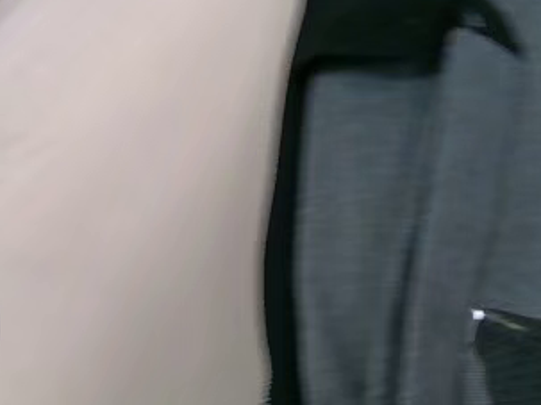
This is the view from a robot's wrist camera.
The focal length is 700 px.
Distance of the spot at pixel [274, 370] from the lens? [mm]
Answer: About 160mm from the camera.
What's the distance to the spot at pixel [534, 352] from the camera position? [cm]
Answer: Close to 8.9cm.
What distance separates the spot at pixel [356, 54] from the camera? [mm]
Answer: That's 205mm.
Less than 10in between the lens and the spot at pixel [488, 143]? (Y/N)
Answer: Y
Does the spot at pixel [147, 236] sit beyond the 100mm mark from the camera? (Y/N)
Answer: Y
